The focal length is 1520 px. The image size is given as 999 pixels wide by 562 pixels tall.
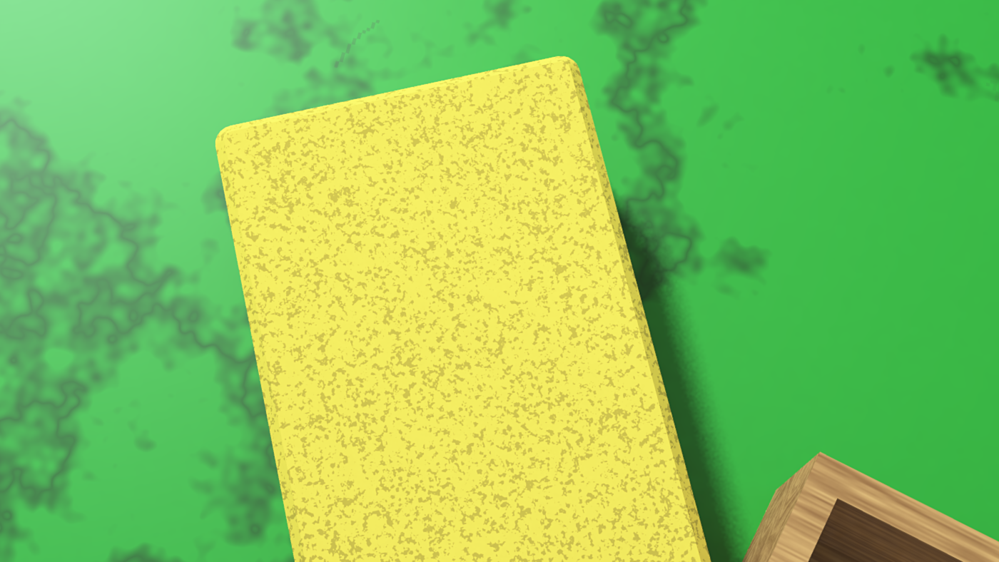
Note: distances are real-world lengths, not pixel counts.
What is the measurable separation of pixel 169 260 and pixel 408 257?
0.07 meters

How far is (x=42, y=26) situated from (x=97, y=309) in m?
0.07

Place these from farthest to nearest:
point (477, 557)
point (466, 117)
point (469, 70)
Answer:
point (469, 70), point (466, 117), point (477, 557)

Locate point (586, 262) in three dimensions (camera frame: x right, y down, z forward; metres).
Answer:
(0.016, -0.003, 0.276)

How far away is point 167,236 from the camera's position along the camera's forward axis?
31.9cm

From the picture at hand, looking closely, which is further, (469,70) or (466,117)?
(469,70)

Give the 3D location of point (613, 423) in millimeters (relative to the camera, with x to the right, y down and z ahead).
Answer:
(20, 25, 268)

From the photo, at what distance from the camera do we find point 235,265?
0.32 m

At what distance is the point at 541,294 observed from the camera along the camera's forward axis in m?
0.27

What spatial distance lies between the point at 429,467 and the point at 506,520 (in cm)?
1.6

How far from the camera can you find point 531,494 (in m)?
0.26

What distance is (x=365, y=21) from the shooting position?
1.091 feet

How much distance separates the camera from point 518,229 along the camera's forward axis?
0.912 ft

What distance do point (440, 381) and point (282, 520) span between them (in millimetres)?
55

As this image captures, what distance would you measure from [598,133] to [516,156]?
4.8 cm

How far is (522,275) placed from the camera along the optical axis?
0.28 meters

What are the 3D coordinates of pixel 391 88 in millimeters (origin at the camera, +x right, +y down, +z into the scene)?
(-23, -41, 328)

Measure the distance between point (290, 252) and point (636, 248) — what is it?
78 millimetres

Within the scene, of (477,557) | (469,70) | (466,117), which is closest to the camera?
(477,557)

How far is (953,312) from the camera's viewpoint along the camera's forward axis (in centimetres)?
31.4

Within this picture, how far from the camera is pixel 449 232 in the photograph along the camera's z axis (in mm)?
278
